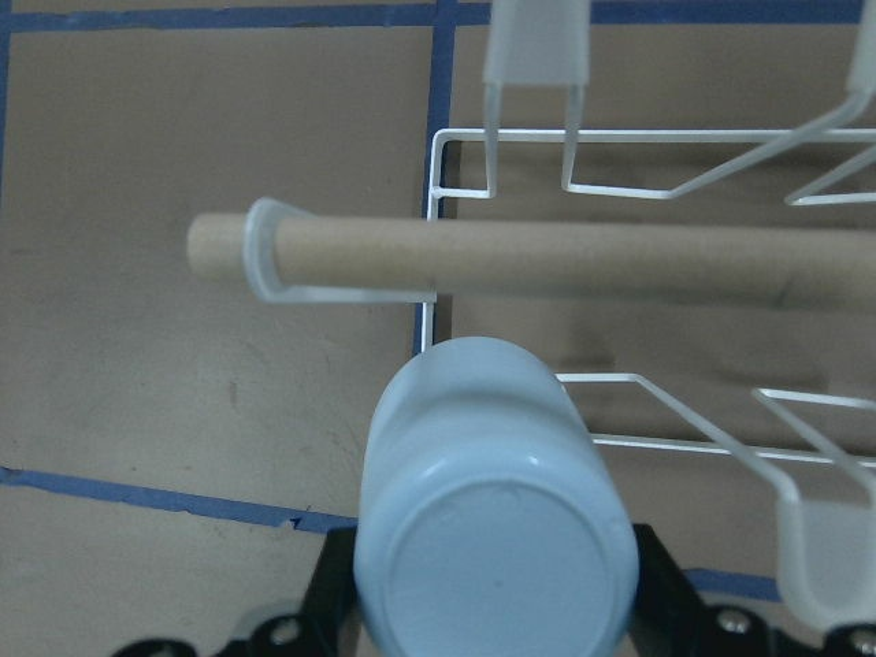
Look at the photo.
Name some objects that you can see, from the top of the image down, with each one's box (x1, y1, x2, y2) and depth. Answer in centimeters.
1. white wire rack: [457, 0, 876, 205]; 12.4 cm
2. wooden dowel: [188, 215, 876, 312]; 10.2 cm
3. white wire rack: [557, 372, 876, 631]; 11.9 cm

